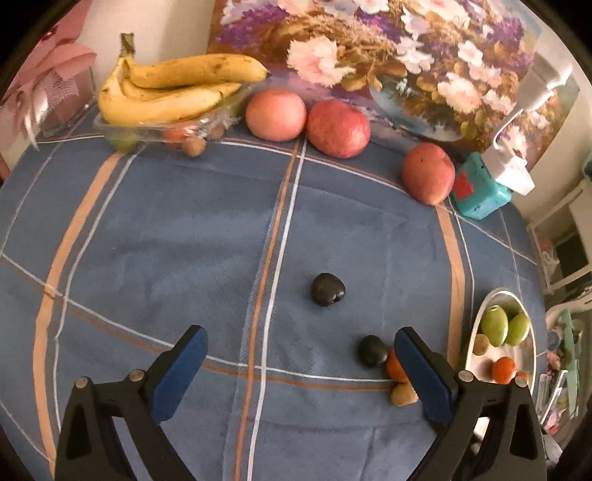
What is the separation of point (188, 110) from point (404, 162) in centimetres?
25.0

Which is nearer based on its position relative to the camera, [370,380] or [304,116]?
[370,380]

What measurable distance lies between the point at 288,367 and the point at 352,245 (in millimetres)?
119

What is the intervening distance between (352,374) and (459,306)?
0.490 feet

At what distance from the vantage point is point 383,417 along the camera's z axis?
151mm

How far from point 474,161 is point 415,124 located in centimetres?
10.2

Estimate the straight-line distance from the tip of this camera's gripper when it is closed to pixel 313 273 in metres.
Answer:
0.062

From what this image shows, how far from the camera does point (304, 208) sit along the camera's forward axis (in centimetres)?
20.8

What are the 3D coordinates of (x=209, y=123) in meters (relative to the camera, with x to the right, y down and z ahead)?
(-0.082, -0.124, 0.167)

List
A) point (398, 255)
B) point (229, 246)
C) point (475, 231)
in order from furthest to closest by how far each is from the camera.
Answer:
1. point (475, 231)
2. point (398, 255)
3. point (229, 246)

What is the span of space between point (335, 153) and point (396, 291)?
0.536ft

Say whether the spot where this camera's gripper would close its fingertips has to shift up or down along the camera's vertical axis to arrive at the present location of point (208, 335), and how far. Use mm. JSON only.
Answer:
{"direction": "down", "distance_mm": 20}

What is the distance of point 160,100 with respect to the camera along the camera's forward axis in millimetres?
151

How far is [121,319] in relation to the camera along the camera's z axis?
135 millimetres

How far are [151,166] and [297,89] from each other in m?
0.200

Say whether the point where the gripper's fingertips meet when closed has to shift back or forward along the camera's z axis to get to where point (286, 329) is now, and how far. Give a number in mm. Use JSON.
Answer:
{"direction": "forward", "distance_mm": 35}

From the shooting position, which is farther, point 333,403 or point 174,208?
point 174,208

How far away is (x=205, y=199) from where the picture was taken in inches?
7.48

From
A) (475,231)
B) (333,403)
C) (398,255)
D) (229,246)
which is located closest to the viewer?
(333,403)

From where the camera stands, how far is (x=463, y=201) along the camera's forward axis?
26.6 cm

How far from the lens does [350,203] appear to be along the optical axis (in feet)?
0.730

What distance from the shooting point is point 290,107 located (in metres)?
0.204

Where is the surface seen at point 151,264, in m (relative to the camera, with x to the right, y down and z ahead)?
(-0.120, 0.004, 0.158)

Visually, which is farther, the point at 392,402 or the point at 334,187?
the point at 334,187

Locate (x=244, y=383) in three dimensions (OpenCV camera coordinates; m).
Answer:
(-0.040, 0.088, 0.143)

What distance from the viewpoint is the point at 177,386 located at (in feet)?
0.225

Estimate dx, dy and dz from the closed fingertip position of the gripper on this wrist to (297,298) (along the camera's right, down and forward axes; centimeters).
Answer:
(-0.1, -0.5, 4.6)
